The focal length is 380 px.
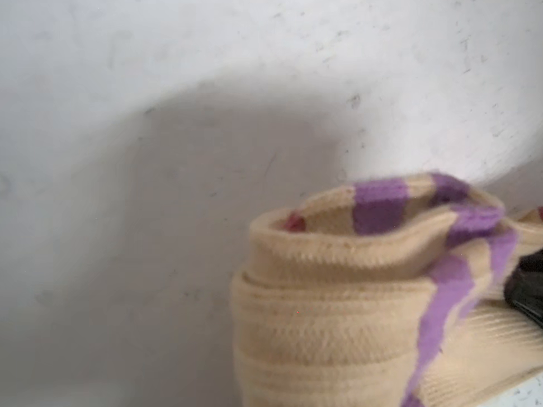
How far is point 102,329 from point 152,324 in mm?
11

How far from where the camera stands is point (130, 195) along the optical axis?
89 millimetres

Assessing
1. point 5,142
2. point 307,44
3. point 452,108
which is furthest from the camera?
point 452,108

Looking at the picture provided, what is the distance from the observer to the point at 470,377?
0.14 m

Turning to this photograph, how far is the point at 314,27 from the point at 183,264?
6.7 cm

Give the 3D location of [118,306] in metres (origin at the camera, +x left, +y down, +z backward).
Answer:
(0.035, 0.023, -0.090)

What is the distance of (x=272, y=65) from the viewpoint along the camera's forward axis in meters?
0.10

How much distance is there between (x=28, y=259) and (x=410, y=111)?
10.6 cm

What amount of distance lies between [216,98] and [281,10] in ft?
0.09

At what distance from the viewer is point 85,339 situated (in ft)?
0.29

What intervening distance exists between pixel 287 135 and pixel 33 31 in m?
0.06

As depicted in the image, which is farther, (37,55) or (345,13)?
(345,13)

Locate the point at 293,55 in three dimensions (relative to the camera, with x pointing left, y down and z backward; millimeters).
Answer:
(-6, -36, -100)

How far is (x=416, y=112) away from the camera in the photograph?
11.6 centimetres

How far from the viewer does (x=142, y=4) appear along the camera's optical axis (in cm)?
8.7

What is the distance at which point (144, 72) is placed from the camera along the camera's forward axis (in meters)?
0.09

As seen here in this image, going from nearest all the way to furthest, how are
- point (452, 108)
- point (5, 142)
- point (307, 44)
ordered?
point (5, 142) → point (307, 44) → point (452, 108)

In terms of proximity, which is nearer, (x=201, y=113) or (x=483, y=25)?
(x=201, y=113)

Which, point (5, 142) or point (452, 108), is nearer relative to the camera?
point (5, 142)

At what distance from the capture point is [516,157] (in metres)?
0.14

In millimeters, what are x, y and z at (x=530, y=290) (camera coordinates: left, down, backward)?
(-95, 30, -128)

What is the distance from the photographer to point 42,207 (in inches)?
3.28

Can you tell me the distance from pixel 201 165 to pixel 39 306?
0.04 m
